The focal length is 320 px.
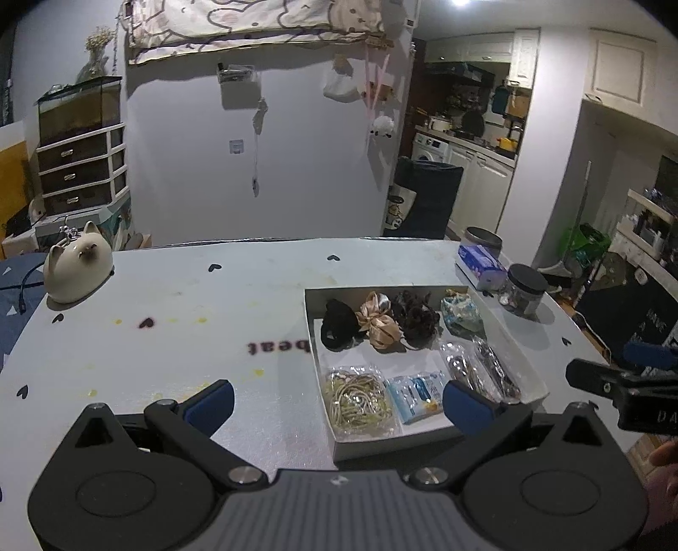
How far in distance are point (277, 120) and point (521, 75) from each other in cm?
178.0

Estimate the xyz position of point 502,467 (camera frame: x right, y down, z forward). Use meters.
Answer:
(0.037, 0.035, 0.058)

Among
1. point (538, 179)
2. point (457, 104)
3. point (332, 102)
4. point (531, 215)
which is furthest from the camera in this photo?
point (457, 104)

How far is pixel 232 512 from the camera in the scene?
4.7 cm

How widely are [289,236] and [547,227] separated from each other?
1.52 metres

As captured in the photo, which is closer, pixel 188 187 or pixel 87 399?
pixel 87 399

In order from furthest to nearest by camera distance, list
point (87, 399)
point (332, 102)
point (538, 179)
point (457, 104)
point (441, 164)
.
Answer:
point (457, 104)
point (538, 179)
point (441, 164)
point (332, 102)
point (87, 399)

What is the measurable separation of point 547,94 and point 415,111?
181.8cm

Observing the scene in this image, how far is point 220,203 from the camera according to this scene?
3.973ft

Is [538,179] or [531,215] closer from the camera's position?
[538,179]

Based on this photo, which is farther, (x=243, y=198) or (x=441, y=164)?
(x=441, y=164)

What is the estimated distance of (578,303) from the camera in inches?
58.79

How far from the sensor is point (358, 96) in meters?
1.05

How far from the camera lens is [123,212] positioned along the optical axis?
39.46 inches

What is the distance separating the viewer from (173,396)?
36.8 cm

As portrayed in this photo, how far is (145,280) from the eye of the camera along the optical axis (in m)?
0.56

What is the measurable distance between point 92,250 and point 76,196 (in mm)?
617

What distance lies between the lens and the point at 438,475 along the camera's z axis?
6.0cm

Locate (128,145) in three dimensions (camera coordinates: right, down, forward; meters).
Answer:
(-0.840, -0.658, 0.934)

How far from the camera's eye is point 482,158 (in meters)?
2.06

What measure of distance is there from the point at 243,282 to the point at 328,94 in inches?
35.80

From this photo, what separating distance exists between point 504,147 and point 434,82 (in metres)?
1.63

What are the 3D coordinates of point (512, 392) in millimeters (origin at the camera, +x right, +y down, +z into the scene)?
(265, 126, 415)
